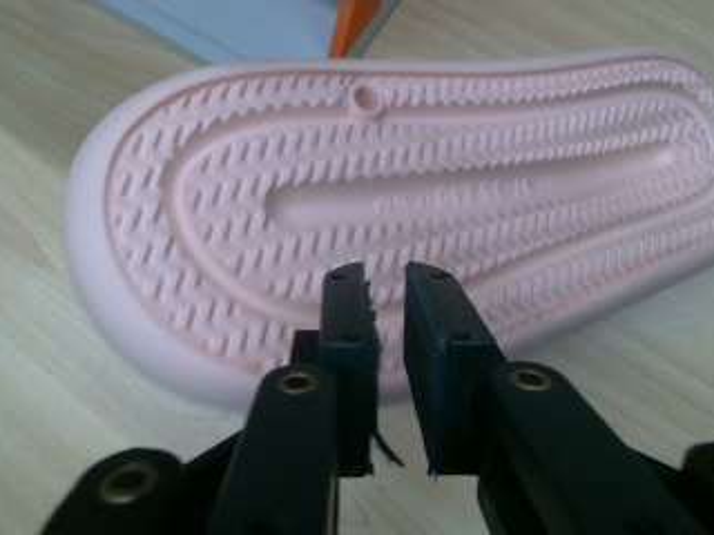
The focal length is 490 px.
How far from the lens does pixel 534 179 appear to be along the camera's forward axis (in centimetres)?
16.5

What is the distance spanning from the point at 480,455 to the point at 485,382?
0.013 m

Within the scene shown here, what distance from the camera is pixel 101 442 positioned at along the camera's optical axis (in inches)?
8.48

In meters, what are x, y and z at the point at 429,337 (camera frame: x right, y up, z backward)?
(0.012, -0.012, -0.084)

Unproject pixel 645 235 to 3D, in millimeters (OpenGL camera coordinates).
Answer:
(101, 11, -171)

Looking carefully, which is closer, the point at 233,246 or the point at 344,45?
the point at 233,246

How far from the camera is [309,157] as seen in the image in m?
0.127

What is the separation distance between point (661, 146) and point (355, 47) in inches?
5.63

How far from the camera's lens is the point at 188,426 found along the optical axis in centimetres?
21.4

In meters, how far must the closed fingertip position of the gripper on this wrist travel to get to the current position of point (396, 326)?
0.017

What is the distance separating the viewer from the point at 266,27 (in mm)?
249

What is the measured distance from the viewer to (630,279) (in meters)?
0.167

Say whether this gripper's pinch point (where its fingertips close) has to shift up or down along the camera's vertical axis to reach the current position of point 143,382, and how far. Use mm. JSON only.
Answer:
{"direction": "down", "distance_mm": 44}

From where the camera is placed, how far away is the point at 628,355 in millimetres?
210

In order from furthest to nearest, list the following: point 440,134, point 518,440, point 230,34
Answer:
point 230,34 → point 440,134 → point 518,440

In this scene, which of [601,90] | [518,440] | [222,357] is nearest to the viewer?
[518,440]

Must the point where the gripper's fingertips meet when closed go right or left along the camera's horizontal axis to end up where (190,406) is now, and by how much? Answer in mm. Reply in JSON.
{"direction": "left", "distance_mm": 81}

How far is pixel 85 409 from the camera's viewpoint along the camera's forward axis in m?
0.219

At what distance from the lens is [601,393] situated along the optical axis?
0.208 meters

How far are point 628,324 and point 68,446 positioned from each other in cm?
25.6

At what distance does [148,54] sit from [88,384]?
0.173 m

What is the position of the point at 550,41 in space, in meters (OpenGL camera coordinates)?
(0.095, 0.112, -0.240)

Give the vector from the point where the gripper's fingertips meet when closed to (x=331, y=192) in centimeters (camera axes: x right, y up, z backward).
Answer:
(-1.3, 2.9, -1.8)

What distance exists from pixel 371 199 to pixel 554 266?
68 millimetres

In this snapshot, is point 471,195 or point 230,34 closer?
point 471,195

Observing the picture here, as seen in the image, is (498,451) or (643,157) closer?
(498,451)

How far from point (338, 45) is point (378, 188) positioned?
121 mm
